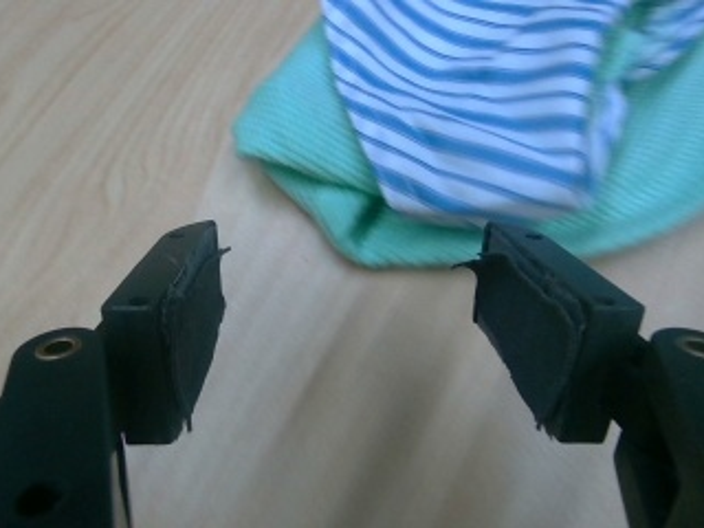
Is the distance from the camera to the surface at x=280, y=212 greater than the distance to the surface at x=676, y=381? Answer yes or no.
yes

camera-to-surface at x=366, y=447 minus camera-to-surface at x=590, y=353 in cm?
5

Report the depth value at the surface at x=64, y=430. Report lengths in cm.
5

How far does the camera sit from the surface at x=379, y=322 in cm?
14

